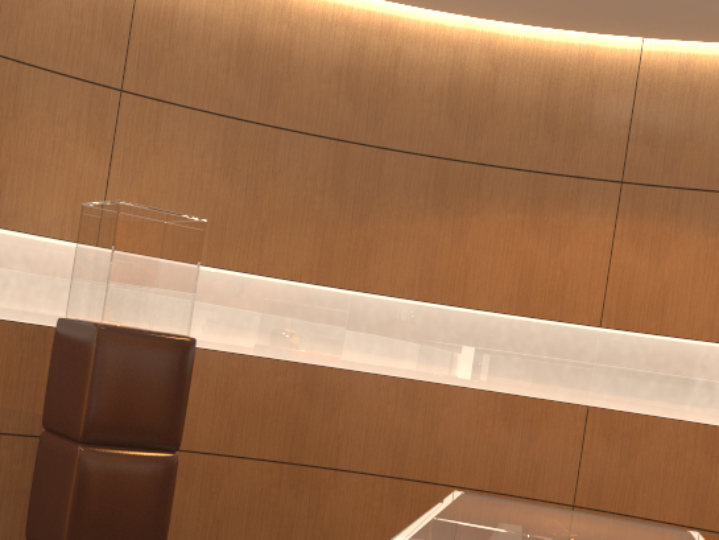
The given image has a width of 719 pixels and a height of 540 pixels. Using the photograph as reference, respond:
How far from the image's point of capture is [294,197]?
5.95 m

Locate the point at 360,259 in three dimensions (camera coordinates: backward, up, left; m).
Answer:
(-6.02, 0.05, -0.01)

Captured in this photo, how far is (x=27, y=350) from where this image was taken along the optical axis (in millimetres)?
5333

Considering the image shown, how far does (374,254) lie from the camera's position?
603cm

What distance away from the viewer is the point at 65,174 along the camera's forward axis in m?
5.43

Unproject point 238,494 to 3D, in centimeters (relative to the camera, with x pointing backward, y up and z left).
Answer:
(-582, -113, 61)

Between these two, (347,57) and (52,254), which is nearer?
(52,254)

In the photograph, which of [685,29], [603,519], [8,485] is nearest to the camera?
[603,519]

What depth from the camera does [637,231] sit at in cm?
597

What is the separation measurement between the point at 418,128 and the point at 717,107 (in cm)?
149

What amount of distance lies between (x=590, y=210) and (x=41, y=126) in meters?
2.73

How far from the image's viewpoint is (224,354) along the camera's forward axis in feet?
19.1

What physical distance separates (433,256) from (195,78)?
1.49m

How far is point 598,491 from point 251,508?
5.77 feet

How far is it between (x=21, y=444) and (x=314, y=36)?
97.5 inches

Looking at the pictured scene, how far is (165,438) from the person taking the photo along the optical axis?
15.8ft

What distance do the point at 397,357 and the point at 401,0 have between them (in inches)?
70.4

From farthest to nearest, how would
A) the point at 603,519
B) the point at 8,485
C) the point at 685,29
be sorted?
the point at 685,29
the point at 8,485
the point at 603,519

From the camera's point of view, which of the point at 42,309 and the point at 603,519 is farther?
the point at 42,309

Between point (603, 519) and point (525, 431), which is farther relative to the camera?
point (525, 431)

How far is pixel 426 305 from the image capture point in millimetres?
6046

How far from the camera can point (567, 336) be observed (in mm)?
5995

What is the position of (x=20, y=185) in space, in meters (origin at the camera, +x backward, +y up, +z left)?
(-5.29, 0.38, 1.53)
